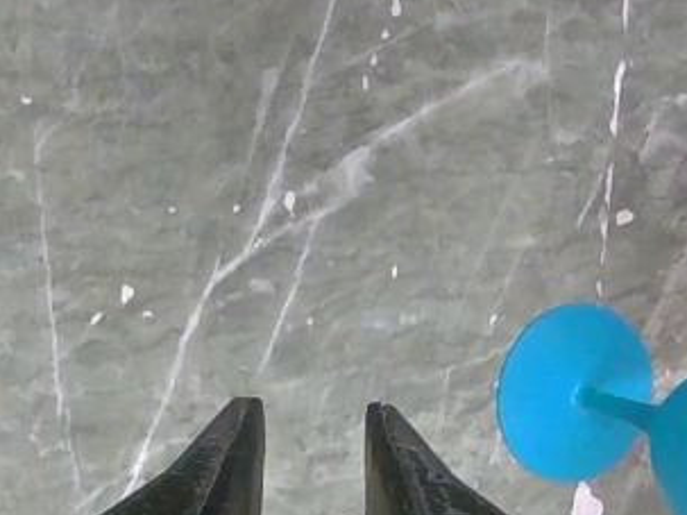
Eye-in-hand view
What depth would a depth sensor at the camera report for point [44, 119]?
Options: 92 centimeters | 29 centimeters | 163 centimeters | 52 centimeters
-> 29 centimeters
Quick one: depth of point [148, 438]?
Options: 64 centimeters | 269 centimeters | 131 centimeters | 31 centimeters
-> 31 centimeters
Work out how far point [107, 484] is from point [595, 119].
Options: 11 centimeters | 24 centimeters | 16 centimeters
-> 24 centimeters
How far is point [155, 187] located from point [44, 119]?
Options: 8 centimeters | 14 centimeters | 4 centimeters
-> 4 centimeters
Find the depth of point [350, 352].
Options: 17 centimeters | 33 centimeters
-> 33 centimeters
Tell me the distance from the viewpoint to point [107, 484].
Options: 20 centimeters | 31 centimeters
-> 31 centimeters
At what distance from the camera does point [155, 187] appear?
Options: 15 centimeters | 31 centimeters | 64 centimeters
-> 31 centimeters
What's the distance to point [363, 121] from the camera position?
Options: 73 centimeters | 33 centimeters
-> 33 centimeters
